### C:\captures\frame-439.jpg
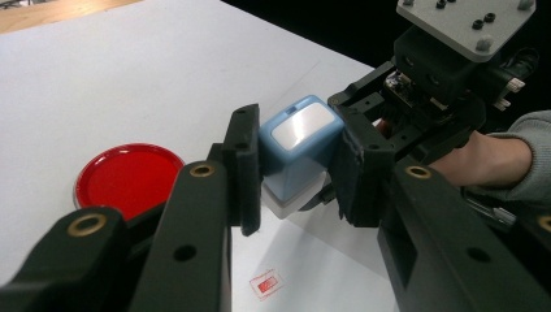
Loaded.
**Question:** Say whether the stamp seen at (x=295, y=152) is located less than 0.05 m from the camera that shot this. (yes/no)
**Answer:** no

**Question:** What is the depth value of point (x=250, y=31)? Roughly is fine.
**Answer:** around 0.47 m

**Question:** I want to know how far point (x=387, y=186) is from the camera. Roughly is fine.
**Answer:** around 0.08 m

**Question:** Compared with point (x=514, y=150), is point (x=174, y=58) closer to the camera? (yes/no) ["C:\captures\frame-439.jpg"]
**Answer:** no

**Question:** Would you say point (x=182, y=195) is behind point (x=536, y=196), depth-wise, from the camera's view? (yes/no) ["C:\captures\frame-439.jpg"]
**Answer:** no

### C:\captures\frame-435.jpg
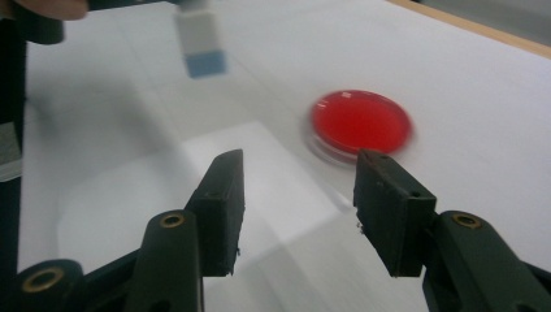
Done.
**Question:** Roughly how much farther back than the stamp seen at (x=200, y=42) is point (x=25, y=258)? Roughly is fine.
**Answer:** around 0.04 m

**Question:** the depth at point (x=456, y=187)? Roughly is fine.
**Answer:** around 0.19 m

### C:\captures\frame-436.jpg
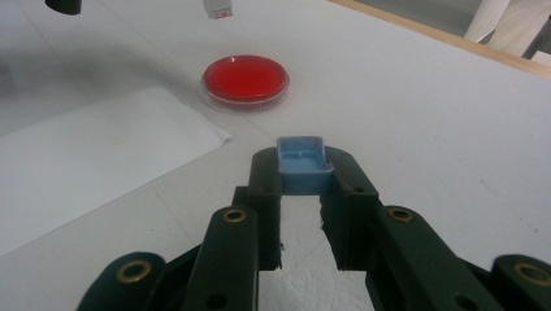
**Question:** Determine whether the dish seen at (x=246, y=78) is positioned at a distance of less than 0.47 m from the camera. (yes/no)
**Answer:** yes

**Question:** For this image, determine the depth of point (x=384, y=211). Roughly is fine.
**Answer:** around 0.07 m

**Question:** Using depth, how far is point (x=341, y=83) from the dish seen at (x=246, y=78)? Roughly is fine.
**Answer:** around 0.10 m

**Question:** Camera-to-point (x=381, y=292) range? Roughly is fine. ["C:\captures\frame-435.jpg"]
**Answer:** around 0.14 m

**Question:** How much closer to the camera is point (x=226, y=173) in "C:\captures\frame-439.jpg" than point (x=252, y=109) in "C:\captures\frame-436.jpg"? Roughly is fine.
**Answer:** 0.17 m

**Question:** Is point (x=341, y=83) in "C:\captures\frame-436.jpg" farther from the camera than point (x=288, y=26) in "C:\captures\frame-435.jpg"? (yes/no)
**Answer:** no

